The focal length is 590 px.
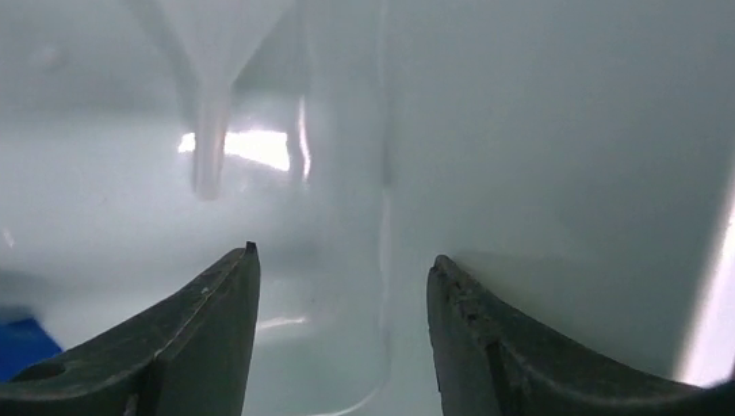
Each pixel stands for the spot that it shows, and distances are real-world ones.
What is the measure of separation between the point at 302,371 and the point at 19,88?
15.6 cm

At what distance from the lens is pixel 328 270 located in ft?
0.758

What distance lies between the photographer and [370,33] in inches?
7.61

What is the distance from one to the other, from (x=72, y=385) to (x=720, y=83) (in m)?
0.090

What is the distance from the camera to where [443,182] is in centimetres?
15.3

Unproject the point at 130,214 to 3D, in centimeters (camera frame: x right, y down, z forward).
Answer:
(-8.0, 0.2, 19.5)

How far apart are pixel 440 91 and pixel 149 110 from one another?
0.306ft

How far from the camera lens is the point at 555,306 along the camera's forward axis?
118 millimetres

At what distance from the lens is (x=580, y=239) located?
0.359 ft

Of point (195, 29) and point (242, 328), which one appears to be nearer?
point (242, 328)

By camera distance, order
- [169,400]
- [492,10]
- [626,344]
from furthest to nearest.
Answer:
1. [492,10]
2. [626,344]
3. [169,400]

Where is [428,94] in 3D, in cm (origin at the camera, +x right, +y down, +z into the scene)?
(1.6, -3.0, 15.4)

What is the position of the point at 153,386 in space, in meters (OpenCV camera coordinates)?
(-0.026, 0.022, 0.072)

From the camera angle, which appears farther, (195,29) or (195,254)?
(195,254)

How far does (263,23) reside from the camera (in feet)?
0.598

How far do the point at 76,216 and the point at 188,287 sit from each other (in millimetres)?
99

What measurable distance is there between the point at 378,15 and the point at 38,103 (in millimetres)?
108

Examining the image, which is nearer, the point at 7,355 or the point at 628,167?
the point at 628,167

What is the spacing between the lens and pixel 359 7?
0.189 meters

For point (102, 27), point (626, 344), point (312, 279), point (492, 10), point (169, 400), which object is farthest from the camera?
point (312, 279)

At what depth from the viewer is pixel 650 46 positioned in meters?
0.090

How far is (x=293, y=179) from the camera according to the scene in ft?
0.689
